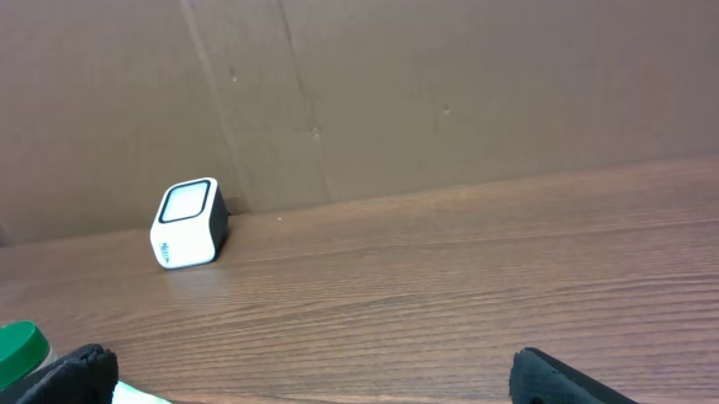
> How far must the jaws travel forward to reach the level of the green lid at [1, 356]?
Still 171 mm.
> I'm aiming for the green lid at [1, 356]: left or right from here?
Going by the photo, left.
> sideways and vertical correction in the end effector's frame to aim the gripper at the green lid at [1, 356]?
It's 258 mm to the left and 162 mm down in the gripper's frame.
